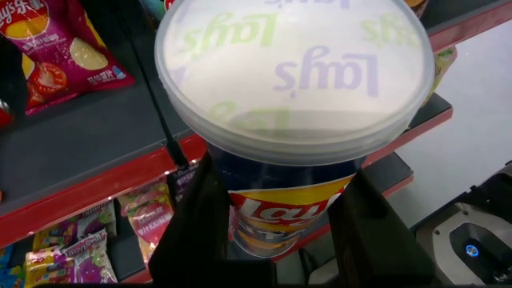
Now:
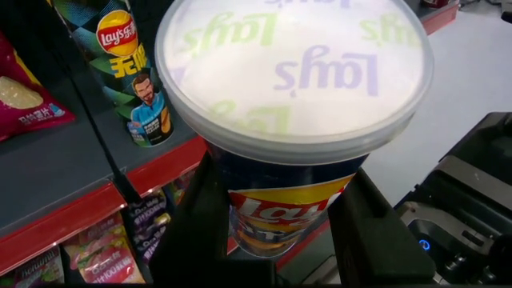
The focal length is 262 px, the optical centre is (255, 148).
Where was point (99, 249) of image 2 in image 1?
[145, 202]
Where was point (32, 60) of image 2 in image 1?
[99, 22]
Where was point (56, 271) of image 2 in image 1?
[109, 215]
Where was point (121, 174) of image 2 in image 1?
[173, 140]
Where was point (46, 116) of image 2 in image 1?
[109, 78]
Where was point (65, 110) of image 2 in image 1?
[126, 73]
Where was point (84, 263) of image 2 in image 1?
[132, 213]
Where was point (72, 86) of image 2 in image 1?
[132, 50]
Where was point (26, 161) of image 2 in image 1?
[92, 118]
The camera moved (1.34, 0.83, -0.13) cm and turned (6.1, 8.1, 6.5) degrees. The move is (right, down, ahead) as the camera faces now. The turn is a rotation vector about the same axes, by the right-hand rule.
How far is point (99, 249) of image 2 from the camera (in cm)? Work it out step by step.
Same point in image 1: (145, 202)
Lens distortion: small
With the camera's turn undone = (145, 202) rotated by (-6.1, -8.1, -6.5) degrees = (103, 253)
Shift in x = 103 − 99 = 4 px, too small to triangulate
Depth ≈ 63.9 cm
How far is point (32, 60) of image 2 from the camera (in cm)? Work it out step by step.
Same point in image 1: (99, 22)
Lens distortion: small
With the camera's turn undone = (99, 22) rotated by (-6.1, -8.1, -6.5) degrees = (39, 65)
Shift in x = 39 − 32 = 7 px, too small to triangulate
Depth ≈ 45.1 cm
